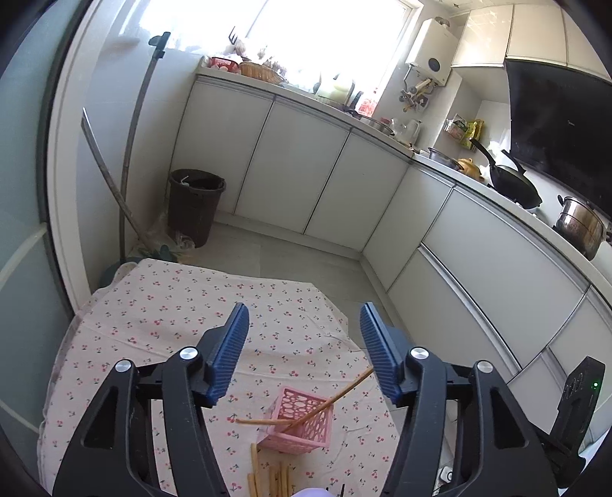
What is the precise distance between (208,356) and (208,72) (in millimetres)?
1165

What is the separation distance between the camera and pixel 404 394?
2.45 inches

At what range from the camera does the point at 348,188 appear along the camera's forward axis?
1218 millimetres

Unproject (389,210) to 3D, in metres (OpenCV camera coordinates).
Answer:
(0.481, -0.227, 1.284)

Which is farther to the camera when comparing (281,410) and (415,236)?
(415,236)

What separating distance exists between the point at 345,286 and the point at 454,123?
1.316 m

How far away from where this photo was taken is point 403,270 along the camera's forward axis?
107.5cm

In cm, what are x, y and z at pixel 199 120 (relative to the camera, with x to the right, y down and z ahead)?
(-49.5, -60.4, 90.2)

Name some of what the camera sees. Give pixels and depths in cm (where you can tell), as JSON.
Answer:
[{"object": "cherry-print cloth", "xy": [184, 306], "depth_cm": 41.8}, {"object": "pink basket", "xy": [297, 426]}]

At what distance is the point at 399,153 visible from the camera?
1.139 metres

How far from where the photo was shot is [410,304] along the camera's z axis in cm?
97.7

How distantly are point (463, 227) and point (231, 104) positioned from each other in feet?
3.696

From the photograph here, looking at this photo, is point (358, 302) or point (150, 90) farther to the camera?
point (358, 302)

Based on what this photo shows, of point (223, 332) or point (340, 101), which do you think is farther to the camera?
point (340, 101)

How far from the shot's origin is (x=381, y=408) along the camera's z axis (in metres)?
0.386

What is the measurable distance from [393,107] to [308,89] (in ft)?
2.112

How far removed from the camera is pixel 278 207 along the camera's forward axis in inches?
48.24

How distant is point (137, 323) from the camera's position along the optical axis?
33.9 cm
